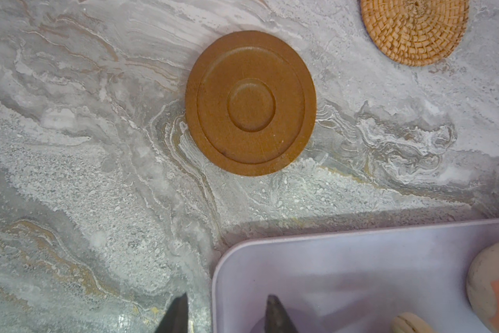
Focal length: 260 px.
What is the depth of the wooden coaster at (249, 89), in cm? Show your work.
Actual size: about 10.7 cm
Edge pixels: (185, 103), (315, 103)
Size in pixels = 315 - 185 = 130 px
Depth = focal length * actual size / size in pixels = 260 * 10.7 / 130 = 21.4 cm
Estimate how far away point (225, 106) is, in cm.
21.3
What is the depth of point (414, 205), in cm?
24.6
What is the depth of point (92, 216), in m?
0.207
